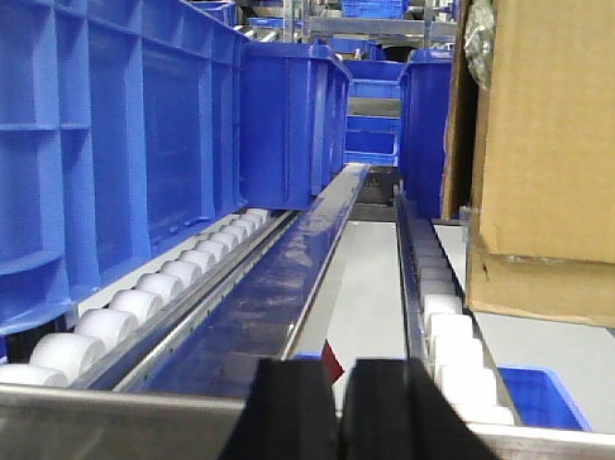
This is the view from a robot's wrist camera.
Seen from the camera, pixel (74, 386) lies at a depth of 10.3 in.
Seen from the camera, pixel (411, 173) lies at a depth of 26.6 in.
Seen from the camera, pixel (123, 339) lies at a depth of 12.2 in.
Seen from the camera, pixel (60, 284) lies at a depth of 11.2 in.
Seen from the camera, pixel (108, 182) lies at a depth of 13.5 in.
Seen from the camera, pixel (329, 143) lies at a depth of 31.0 in.
